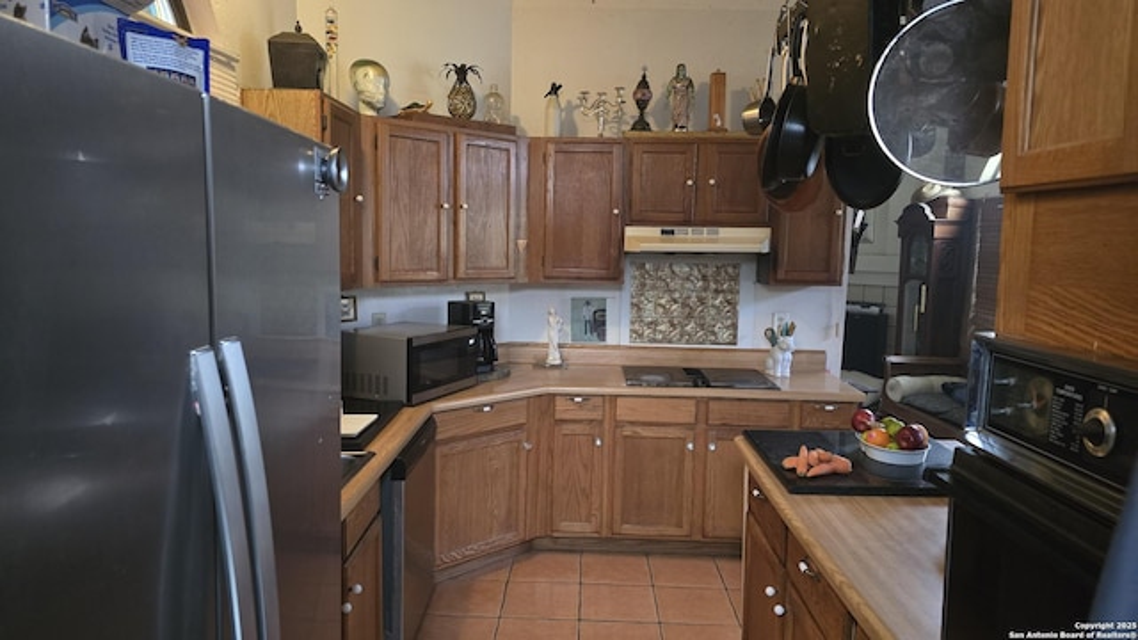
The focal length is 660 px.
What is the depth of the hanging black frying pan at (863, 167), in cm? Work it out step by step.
Opposite edges: (826, 173), (903, 173)
Physical size ≈ 23.9 cm
Apparent size = 903 − 826 = 77 px
Distance from the camera = focal length × physical size ÷ apparent size = 660 × 23.9 ÷ 77 = 204.9 cm
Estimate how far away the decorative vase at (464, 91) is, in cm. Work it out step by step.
Opposite edges: (463, 63), (463, 120)
Physical size ≈ 29.1 cm
Apparent size = 120 − 63 = 57 px
Distance from the camera = focal length × physical size ÷ apparent size = 660 × 29.1 ÷ 57 = 336.9 cm
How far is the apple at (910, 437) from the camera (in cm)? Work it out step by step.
Opposite edges: (892, 437), (929, 437)
Physical size ≈ 10.7 cm
Apparent size = 929 − 892 = 37 px
Distance from the camera = focal length × physical size ÷ apparent size = 660 × 10.7 ÷ 37 = 190.9 cm
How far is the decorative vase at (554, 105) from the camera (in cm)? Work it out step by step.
Opposite edges: (553, 81), (553, 136)
Physical size ≈ 30.4 cm
Apparent size = 136 − 81 = 55 px
Distance from the camera = focal length × physical size ÷ apparent size = 660 × 30.4 ÷ 55 = 364.8 cm
